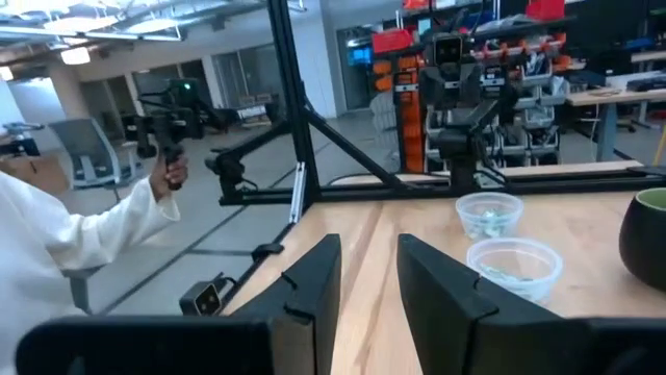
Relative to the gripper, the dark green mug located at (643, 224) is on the right.
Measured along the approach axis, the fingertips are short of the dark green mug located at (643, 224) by 249 millimetres.
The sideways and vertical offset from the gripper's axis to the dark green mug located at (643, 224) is 342 millimetres right and 115 millimetres down.
